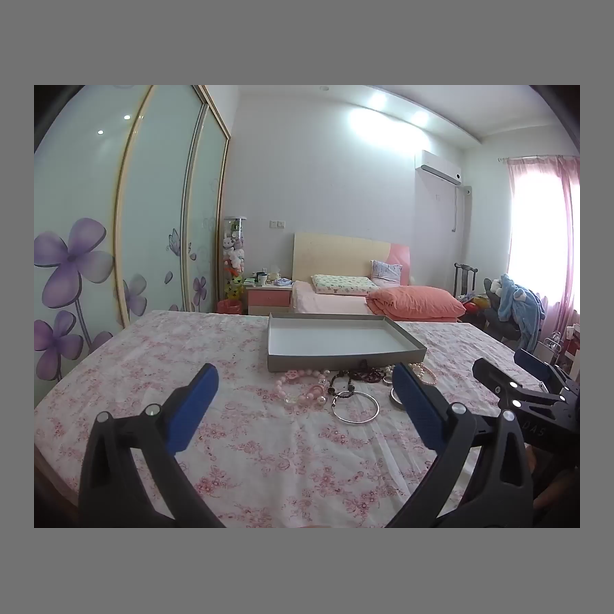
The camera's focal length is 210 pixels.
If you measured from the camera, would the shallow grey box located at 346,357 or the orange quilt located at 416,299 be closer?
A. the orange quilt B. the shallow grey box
B

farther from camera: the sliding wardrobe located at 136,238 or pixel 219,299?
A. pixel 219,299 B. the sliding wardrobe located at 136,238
A

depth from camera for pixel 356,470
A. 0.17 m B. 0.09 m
A

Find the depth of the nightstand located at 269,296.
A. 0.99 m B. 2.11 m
B

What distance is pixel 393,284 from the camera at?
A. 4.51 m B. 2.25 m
B

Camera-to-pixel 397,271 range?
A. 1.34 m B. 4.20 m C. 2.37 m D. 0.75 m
C

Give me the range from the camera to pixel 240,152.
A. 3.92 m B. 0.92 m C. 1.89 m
C

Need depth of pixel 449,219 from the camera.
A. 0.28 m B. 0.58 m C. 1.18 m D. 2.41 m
D

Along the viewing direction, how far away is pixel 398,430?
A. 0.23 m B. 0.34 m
A

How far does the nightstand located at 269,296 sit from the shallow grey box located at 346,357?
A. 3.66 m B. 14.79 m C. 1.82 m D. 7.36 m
C

